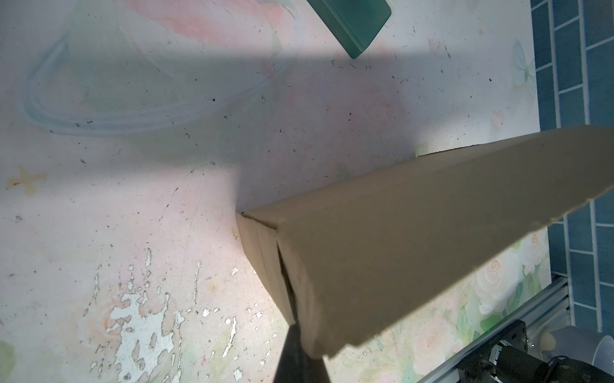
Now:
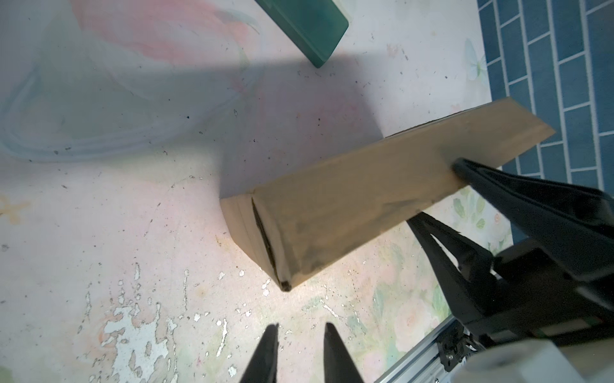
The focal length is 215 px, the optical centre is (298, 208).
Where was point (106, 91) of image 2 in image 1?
[133, 65]
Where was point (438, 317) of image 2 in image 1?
[462, 341]
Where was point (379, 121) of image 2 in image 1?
[414, 121]
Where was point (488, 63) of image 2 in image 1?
[538, 68]
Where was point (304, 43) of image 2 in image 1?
[342, 31]
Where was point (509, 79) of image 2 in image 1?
[560, 88]
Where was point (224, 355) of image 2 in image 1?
[231, 356]
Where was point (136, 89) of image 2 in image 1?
[164, 66]
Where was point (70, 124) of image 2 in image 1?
[94, 97]
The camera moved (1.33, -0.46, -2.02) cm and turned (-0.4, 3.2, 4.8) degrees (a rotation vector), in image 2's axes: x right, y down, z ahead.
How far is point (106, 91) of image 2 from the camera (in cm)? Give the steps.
In image 1: (133, 65)
Lens distortion: small, but non-square pixels can throw off triangulation
Depth by eye ≈ 21.3 cm
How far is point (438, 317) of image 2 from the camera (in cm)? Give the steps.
In image 1: (462, 341)
Lens distortion: small, but non-square pixels can throw off triangulation
Depth by eye ≈ 42.9 cm
